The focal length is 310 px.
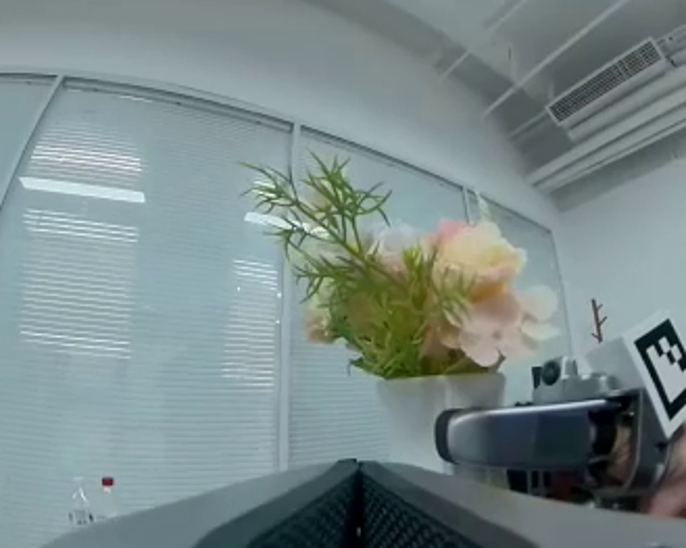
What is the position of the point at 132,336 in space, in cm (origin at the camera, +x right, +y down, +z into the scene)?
(-71.1, 19.8, 94.0)

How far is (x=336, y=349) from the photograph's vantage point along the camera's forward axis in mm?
1238

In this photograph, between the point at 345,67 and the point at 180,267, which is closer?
the point at 180,267

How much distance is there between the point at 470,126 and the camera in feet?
7.293

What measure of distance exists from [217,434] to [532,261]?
2234mm

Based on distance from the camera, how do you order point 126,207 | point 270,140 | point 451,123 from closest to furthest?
point 126,207, point 270,140, point 451,123

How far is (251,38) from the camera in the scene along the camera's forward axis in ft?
5.086

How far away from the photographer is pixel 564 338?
2035mm

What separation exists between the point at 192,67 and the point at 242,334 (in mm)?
1306

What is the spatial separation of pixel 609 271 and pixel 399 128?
197.4 cm

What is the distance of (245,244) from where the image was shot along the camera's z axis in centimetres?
121.8

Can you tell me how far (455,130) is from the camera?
2108 mm

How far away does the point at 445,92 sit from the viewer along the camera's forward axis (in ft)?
7.287

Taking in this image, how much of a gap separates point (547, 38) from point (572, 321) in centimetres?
223.3

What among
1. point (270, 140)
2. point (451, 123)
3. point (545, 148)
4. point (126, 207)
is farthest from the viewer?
point (545, 148)

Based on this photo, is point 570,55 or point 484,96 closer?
point 570,55

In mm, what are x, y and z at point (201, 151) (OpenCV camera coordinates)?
(-602, -531, 1257)

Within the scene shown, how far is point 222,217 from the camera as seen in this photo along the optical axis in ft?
3.973

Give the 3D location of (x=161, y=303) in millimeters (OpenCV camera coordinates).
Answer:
(-635, 93, 1018)

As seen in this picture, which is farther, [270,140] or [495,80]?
[495,80]

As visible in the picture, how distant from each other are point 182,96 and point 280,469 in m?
1.604

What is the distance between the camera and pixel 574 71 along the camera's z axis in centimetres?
204.6

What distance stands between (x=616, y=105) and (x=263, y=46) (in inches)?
92.97
